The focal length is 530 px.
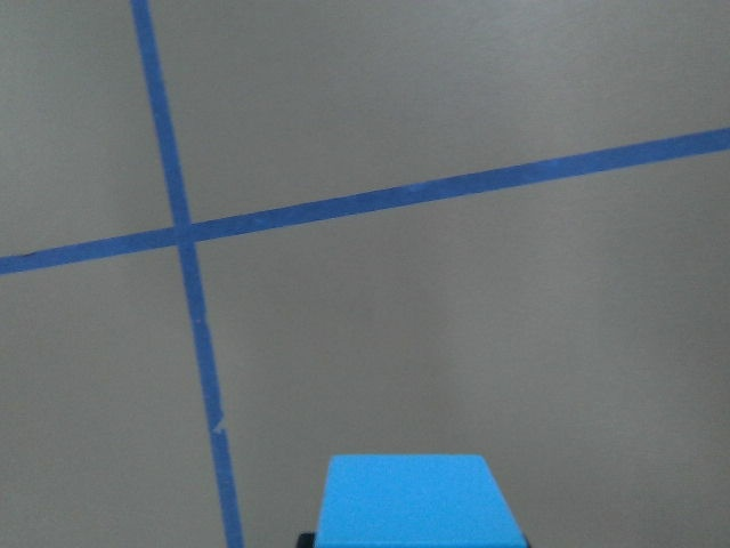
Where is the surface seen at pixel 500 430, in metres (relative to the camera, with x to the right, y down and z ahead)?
(0.067, 0.079, 0.263)

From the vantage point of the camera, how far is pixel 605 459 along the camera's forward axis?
257 millimetres

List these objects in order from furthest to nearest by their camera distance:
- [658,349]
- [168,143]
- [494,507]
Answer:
1. [168,143]
2. [658,349]
3. [494,507]

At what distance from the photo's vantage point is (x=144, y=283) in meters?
0.29

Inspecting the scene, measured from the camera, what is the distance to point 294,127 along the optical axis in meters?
0.27

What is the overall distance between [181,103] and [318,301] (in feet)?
0.42

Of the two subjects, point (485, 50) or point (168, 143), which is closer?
point (485, 50)

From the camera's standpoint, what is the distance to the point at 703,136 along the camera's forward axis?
0.811 ft

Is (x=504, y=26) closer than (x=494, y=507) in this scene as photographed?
No

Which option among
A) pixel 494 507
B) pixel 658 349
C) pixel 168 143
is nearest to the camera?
pixel 494 507

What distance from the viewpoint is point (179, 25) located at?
27.8 centimetres

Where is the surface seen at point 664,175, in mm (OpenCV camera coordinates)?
(142, -46, 249)

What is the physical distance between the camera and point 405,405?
269 mm

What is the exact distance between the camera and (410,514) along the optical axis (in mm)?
125

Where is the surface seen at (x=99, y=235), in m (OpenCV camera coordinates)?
(-0.146, -0.020, 0.288)

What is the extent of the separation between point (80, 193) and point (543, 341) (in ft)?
0.85

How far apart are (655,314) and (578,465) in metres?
0.08

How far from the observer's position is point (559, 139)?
255 millimetres

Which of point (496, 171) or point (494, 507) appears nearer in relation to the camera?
point (494, 507)

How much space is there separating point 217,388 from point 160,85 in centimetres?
16.5

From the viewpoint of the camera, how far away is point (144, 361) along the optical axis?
0.942 ft

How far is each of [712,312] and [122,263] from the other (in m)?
0.30

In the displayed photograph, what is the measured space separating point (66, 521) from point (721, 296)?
1.201ft
